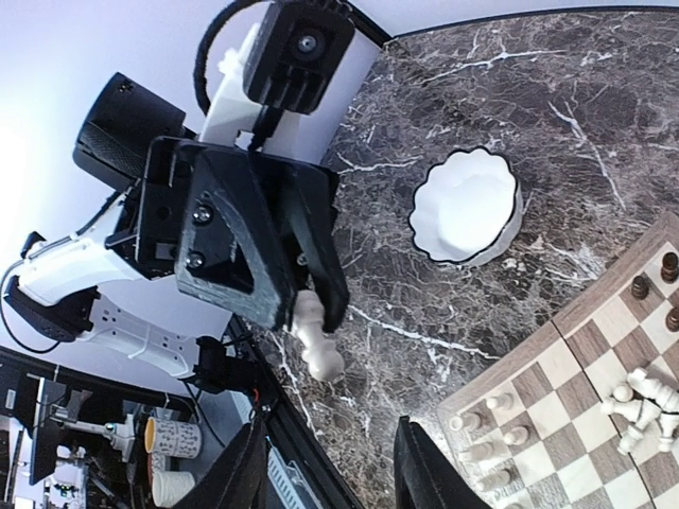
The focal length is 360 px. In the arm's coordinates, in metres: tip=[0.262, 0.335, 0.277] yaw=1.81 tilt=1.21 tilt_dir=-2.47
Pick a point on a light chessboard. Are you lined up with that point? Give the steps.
Light chessboard: at (569, 366)
Going straight down, the gripper lands at: (558, 428)
Gap right in the picture ≈ 0.019 m
Gap up in the picture ≈ 0.047 m
Picture right, in the arm's axes = (cos(yaw), sin(yaw)) = (cos(1.81), sin(1.81)) = (-0.237, 0.972)
Picture up, in the arm's axes = (-sin(yaw), cos(yaw)) = (-0.972, -0.237)
Move = gap right × picture right + gap up × picture up = 0.019 × (-0.237, 0.972) + 0.047 × (-0.972, -0.237) = (-0.050, 0.007) m
Target = tip + move = (0.262, 0.335) + (-0.050, 0.007) = (0.212, 0.342) m
Distance to move = √((-0.050)² + 0.007²) = 0.050 m
Lined up (within 0.02 m)? 0.050 ≥ 0.02, so no
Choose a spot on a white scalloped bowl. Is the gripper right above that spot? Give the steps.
White scalloped bowl: at (468, 214)
Going straight down, the gripper lands at: (558, 428)
Gap right in the picture ≈ -0.046 m
Gap up in the picture ≈ 0.246 m
Picture right, in the arm's axes = (cos(yaw), sin(yaw)) = (cos(1.81), sin(1.81)) = (-0.237, 0.972)
Picture up, in the arm's axes = (-sin(yaw), cos(yaw)) = (-0.972, -0.237)
Move = gap right × picture right + gap up × picture up = -0.046 × (-0.237, 0.972) + 0.246 × (-0.972, -0.237) = (-0.228, -0.103) m
Target = tip + move = (0.262, 0.335) + (-0.228, -0.103) = (0.034, 0.232) m
Distance to move = √((-0.228)² + (-0.103)²) = 0.250 m
Lined up (within 0.02 m)? 0.250 ≥ 0.02, so no
